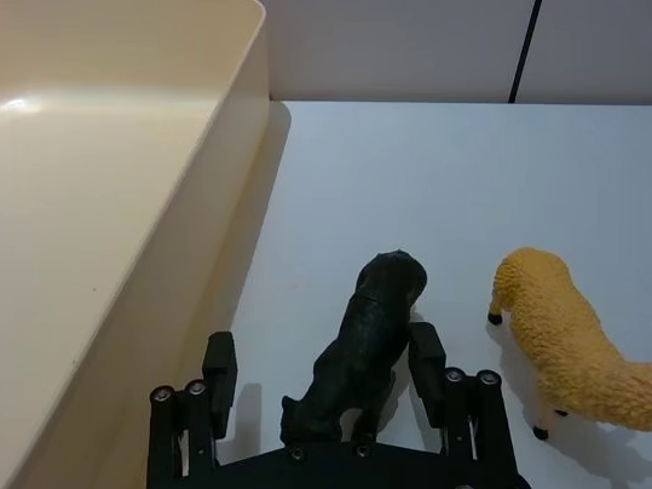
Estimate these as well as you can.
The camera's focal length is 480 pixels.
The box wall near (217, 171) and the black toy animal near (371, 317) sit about 95 mm from each other.
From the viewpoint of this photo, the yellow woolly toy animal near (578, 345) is 153 mm away.
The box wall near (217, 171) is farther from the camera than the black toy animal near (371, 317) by 38 mm.
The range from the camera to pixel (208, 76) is 337 mm.
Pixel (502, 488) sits 106 mm from the camera.
